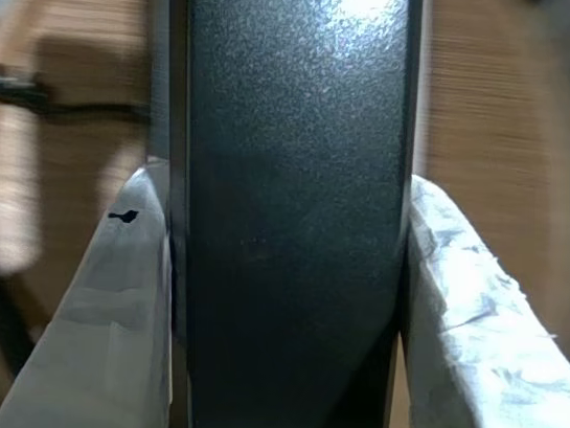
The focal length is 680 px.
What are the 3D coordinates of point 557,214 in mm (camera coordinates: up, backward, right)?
(0, -483, 186)

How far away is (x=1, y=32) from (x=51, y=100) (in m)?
0.039

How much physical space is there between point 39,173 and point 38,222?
2.4 cm

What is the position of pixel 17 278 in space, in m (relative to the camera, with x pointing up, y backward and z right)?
(-0.032, -0.324, -0.131)

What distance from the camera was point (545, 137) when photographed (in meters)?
0.485

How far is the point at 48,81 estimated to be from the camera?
1.081 feet

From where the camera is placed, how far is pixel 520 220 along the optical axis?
47.1 cm

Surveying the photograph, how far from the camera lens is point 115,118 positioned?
345mm

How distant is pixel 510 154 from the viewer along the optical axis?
47.2cm

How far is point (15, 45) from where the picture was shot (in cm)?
32.1

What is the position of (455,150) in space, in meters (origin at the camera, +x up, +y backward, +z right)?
(0.041, -0.453, 0.110)

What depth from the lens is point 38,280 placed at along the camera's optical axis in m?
0.328

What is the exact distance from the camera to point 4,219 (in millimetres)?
321

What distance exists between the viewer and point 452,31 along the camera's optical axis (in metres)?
0.458
